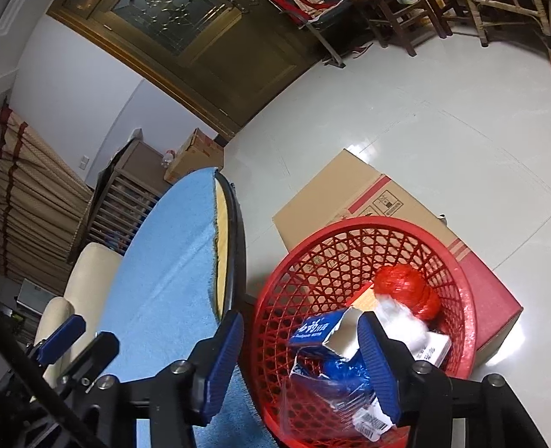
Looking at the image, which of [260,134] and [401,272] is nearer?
[401,272]

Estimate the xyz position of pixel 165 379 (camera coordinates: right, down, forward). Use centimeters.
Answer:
(-3.5, 4.7, 6.6)

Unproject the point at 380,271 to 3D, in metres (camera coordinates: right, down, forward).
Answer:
(0.108, 0.048, 0.253)

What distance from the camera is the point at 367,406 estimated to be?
18.2 centimetres

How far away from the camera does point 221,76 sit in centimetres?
221.3

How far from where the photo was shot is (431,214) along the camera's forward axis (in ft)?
1.10

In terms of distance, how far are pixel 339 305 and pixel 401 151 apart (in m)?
0.89

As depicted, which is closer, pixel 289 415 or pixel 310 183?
pixel 289 415

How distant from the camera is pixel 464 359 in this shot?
12.8 centimetres

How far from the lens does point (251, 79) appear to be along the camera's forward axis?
2296 mm

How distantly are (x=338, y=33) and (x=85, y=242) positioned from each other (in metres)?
3.18

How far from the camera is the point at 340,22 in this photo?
188.6 cm

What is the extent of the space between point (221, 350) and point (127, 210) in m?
2.46

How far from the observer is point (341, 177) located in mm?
503

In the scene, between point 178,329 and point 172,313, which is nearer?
point 178,329

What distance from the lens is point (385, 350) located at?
7.9 centimetres

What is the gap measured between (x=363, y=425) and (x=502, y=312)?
8.09 inches

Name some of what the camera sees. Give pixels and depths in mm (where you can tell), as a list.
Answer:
- flat cardboard box (362,196): 448 mm
- blue cloth (164,286): 423 mm
- blue carton (319,329): 264 mm
- red mesh basket (461,286)
- blue plastic wrapper (328,381): 249 mm
- red crumpled bag (405,291): 225 mm
